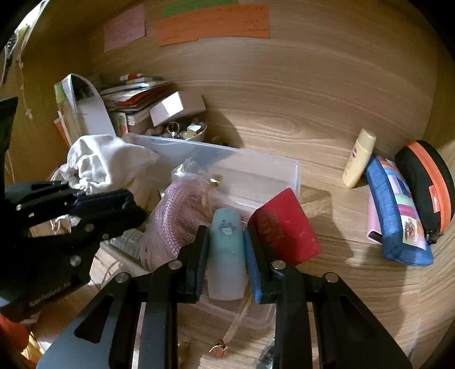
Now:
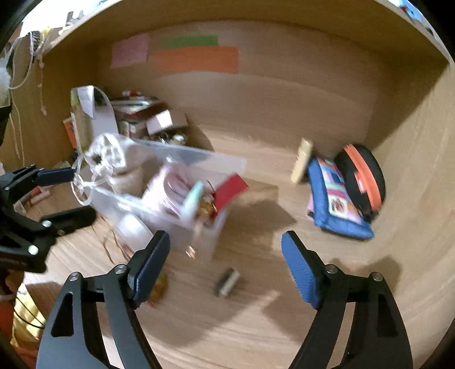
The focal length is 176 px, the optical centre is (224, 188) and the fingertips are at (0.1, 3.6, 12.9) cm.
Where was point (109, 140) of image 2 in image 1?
[88, 146]
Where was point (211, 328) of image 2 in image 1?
out of view
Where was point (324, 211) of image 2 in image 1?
[398, 239]
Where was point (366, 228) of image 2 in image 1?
[429, 254]
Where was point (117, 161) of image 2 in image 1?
[99, 177]
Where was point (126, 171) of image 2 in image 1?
[115, 190]
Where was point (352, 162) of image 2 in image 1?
[424, 170]
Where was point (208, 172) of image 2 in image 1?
[240, 175]
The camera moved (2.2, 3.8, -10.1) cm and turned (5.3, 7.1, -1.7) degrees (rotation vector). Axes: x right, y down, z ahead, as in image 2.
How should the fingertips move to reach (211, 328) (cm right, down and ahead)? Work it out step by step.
In image 1: out of view, so can't triangulate
Estimated depth ≈ 14.7 cm
Right of the camera ≈ -1.4 cm
Down from the camera ≈ 15.4 cm
Offset = (right, down, depth) − fingertips = (-1.4, 15.4, 14.7) − (0.1, 3.6, 12.9) = (-1.5, 11.8, 1.8) cm
Between the fingers? no
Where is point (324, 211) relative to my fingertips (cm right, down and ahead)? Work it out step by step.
In image 1: (398, 239)
Lens distortion: too large to triangulate
Estimated depth ≈ 22.8 cm
Right of the camera ≈ 14.8 cm
Down from the camera ≈ 3.3 cm
Offset = (right, down, depth) − fingertips = (14.8, 3.3, 22.8) − (0.1, 3.6, 12.9) = (14.7, -0.3, 9.9) cm
Between the fingers? no
